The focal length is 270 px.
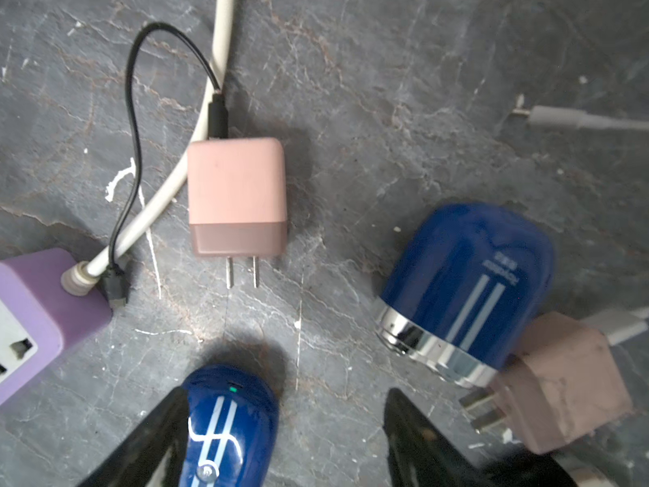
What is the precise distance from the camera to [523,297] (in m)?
0.116

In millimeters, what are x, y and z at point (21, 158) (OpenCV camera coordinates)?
(-157, -41, 121)

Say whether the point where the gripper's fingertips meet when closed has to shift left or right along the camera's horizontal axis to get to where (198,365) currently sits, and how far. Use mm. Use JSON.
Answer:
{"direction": "left", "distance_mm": 59}

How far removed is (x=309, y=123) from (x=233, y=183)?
0.158ft

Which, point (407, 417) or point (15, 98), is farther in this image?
point (15, 98)

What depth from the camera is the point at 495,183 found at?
0.141 metres

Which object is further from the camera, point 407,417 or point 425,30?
point 425,30

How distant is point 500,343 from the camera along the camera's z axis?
0.117 m

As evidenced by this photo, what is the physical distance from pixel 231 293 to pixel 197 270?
2.1cm

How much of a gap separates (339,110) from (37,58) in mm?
149

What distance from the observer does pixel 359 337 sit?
0.148m

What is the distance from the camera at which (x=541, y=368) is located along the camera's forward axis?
128 mm

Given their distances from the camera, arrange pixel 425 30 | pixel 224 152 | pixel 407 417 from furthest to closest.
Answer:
pixel 425 30 → pixel 224 152 → pixel 407 417

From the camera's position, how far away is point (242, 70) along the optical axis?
0.407 feet

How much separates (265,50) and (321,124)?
0.134 ft

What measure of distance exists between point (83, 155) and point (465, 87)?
187 mm

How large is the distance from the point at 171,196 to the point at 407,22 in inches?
5.19

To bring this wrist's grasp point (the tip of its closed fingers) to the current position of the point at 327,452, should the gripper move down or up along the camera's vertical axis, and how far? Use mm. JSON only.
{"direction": "down", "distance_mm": 61}

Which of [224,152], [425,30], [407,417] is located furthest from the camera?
[425,30]

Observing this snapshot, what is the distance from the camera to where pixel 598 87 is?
5.42 inches

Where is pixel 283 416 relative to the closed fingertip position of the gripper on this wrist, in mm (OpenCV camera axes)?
(-12, 40, 58)

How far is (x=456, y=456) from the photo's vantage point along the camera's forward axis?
72mm

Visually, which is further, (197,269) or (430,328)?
(197,269)

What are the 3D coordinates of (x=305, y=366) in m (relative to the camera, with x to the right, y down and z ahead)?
(-0.012, 0.062, 0.149)

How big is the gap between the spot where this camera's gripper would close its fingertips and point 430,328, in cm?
6.0

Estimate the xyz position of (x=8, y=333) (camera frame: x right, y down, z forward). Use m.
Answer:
(-0.142, 0.038, 0.104)

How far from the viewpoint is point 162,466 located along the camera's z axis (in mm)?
63
